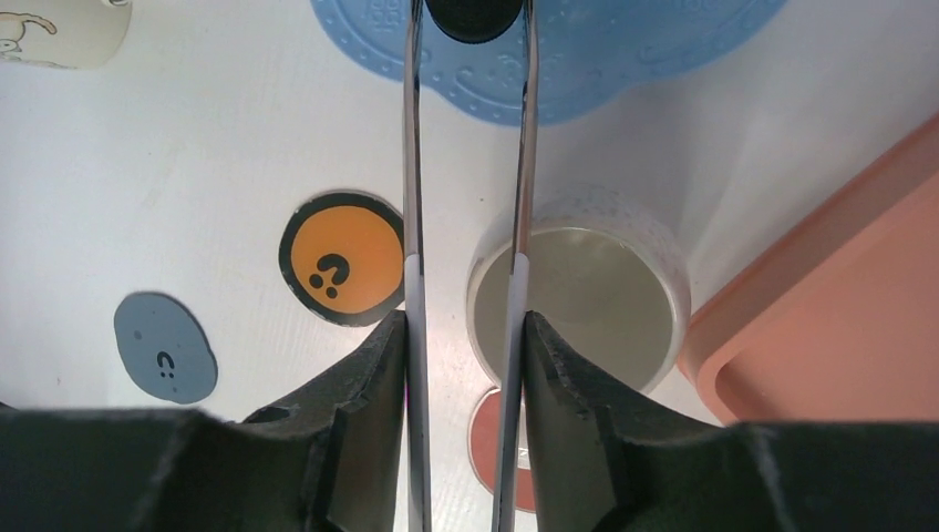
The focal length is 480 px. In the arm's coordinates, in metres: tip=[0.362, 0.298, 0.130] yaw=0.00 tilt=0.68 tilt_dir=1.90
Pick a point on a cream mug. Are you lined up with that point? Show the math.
Cream mug: pixel (60, 33)
Where the gripper would land, going straight down: (491, 288)
Gap right in the image ~ -0.251 m
Gap up in the image ~ 0.112 m
Image right, in the arm's axes = (cos(yaw), sin(yaw)) = (cos(0.00), sin(0.00)) = (1.000, 0.000)
Image up, in the arm's axes = (-sin(yaw), cos(yaw)) = (0.000, 1.000)
Move = gap right * image right + gap up * image up = -0.251 * (1.000, 0.000) + 0.112 * (0.000, 1.000) = (-0.251, 0.112) m
Goal = tip + move = (0.362, 0.298) + (-0.251, 0.112) = (0.111, 0.410) m
Length of the move = sqrt((-0.251)**2 + 0.112**2) = 0.275 m
Lined up (within 0.02 m)? 0.275 >= 0.02, so no
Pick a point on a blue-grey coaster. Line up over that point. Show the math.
Blue-grey coaster: pixel (167, 359)
Where the gripper would land, going straight down: (491, 288)
Gap right in the image ~ -0.257 m
Gap up in the image ~ -0.097 m
Image right, in the arm's axes = (cos(yaw), sin(yaw)) = (cos(0.00), sin(0.00)) = (1.000, 0.000)
Image up, in the arm's axes = (-sin(yaw), cos(yaw)) = (0.000, 1.000)
Move = gap right * image right + gap up * image up = -0.257 * (1.000, 0.000) + (-0.097) * (0.000, 1.000) = (-0.257, -0.097) m
Goal = tip + move = (0.362, 0.298) + (-0.257, -0.097) = (0.105, 0.201) m
Length of the move = sqrt((-0.257)**2 + (-0.097)**2) = 0.275 m
Lined up already (within 0.02 m)? 0.275 >= 0.02, so no
